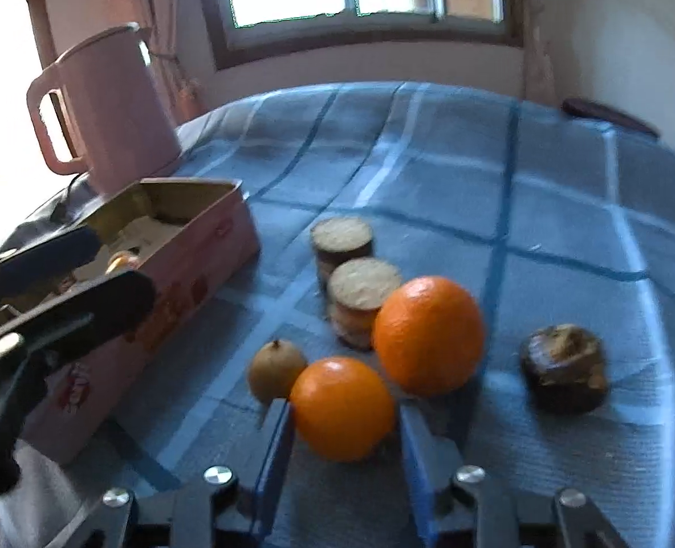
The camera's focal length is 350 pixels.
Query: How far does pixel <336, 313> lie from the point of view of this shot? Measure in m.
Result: 0.157 metres
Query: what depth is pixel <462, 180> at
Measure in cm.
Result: 27.1 centimetres
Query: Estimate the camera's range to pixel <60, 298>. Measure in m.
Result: 0.075 metres
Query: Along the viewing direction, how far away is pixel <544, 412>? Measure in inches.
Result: 4.7 inches
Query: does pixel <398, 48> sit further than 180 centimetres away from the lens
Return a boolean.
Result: false
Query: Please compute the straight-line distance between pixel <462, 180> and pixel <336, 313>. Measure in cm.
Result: 18.2 centimetres
